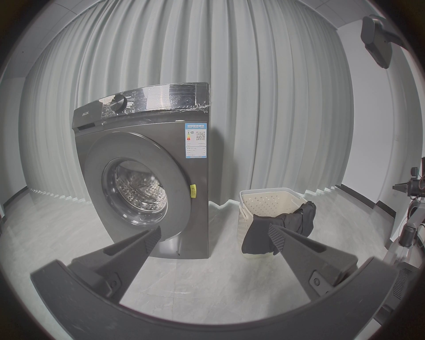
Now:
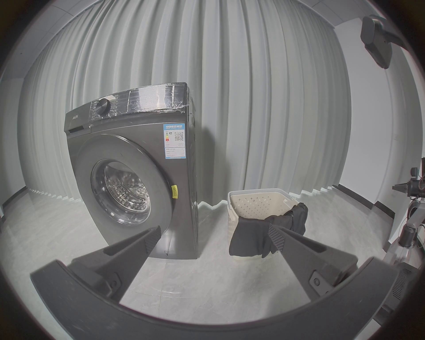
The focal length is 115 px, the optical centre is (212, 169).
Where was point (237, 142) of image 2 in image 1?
[245, 143]
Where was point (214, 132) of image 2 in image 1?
[223, 132]
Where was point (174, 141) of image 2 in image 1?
[195, 141]
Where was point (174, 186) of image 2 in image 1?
[193, 185]
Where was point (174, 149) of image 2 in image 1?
[195, 148]
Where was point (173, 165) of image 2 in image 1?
[193, 165]
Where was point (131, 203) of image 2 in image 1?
[144, 204]
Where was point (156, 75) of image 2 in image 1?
[165, 75]
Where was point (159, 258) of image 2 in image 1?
[170, 259]
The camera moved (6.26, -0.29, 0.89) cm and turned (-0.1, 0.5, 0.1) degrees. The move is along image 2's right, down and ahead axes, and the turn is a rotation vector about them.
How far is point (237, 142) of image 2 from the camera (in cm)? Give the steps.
Same point in image 1: (245, 143)
Lens distortion: small
Without the rotation = (245, 143) rotated by (0.1, -0.5, -0.1) degrees = (244, 143)
Disparity in x = 244 - 237 = 7 px, too small to triangulate
Estimated depth ≈ 92.6 cm
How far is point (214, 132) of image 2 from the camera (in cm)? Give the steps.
Same point in image 1: (223, 132)
Lens distortion: small
Without the rotation = (223, 132) rotated by (0.1, -0.5, -0.1) degrees = (222, 132)
Disparity in x = 222 - 214 = 8 px, too small to triangulate
Estimated depth ≈ 84.7 cm
